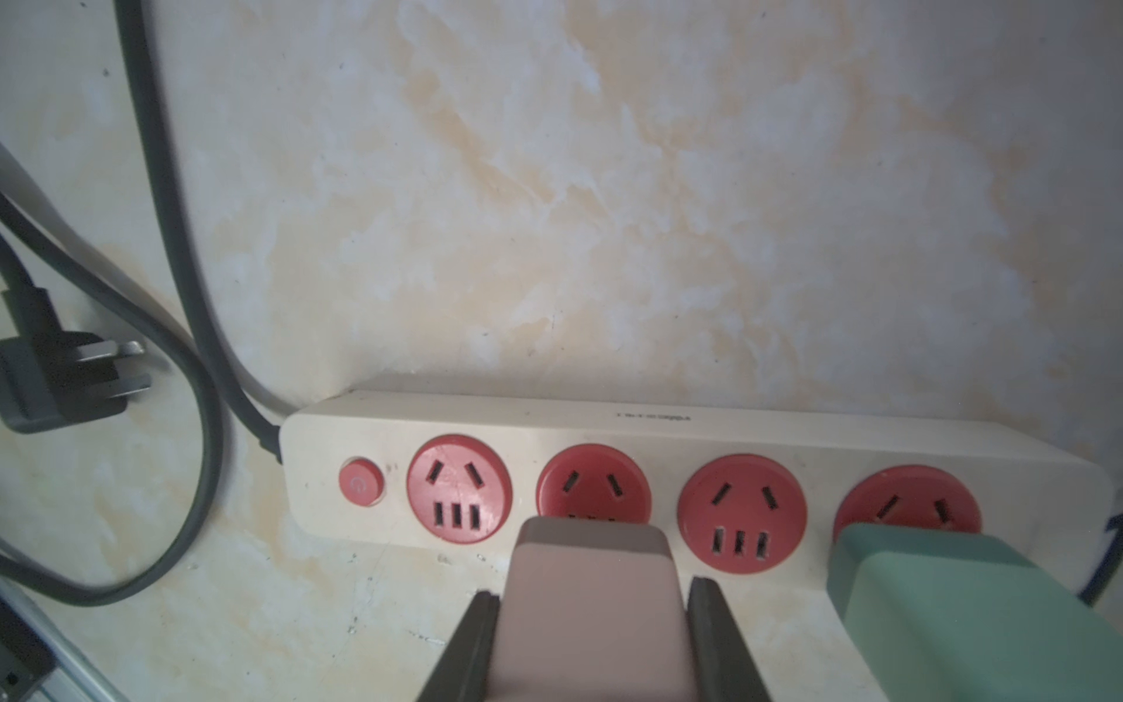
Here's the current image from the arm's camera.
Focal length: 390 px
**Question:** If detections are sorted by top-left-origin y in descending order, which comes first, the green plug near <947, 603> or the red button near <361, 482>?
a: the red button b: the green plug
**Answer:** b

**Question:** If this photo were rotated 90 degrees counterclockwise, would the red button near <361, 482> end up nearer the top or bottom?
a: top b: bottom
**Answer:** b

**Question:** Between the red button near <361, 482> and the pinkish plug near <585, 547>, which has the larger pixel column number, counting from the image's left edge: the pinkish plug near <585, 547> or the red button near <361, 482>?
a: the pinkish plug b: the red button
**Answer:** a

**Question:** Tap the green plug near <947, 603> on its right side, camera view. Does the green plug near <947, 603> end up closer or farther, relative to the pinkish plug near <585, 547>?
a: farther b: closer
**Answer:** b

